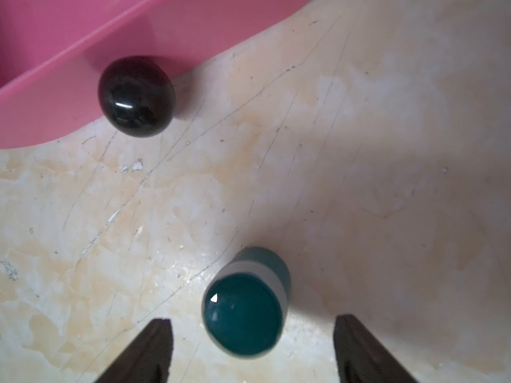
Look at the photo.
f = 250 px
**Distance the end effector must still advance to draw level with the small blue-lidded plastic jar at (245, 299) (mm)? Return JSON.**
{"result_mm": 7}

